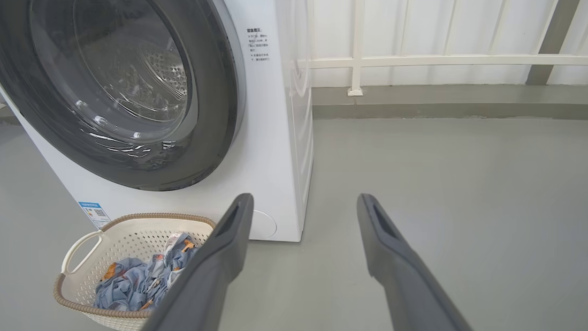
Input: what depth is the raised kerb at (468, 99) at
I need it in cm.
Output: 109.6
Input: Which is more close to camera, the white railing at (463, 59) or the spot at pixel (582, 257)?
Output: spot at pixel (582, 257)
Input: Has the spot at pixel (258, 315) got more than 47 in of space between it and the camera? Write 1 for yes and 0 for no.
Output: 0
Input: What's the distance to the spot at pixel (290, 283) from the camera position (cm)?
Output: 56.5
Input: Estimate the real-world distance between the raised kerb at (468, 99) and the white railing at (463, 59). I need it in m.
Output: 0.167
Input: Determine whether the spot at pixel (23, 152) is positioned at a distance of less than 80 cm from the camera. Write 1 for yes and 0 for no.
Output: 0
